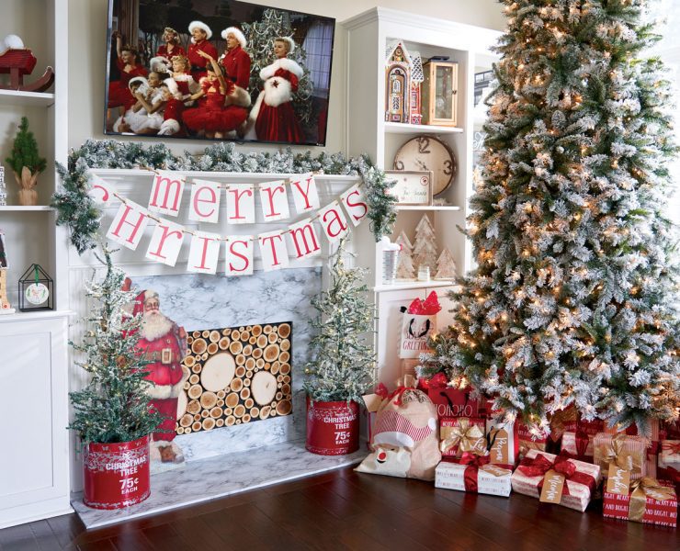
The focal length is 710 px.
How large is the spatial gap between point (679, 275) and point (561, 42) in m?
1.20

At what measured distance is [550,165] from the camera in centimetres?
324

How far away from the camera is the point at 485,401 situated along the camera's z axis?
3557mm

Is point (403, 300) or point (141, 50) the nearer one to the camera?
point (141, 50)

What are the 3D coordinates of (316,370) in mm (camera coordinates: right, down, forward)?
(-125, 509, 3783)

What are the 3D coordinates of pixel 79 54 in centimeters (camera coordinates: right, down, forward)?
(-119, -101, 322)

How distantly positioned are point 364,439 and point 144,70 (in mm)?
2296

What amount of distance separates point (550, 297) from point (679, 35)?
1.83 metres

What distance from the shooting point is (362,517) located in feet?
9.96

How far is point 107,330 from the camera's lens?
307cm

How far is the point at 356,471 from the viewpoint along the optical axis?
3.56m

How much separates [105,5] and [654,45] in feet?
8.25

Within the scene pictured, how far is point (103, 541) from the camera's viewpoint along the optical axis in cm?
281

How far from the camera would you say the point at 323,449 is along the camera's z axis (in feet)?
12.3

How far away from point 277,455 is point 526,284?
1.59m

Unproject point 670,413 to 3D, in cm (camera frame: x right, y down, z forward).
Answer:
(144, 60, 308)

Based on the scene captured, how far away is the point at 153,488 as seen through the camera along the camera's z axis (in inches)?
130

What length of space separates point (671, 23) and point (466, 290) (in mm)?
1959

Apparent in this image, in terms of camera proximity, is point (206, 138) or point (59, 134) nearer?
point (59, 134)

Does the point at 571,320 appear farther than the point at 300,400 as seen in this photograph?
No

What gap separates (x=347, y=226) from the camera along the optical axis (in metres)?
3.92
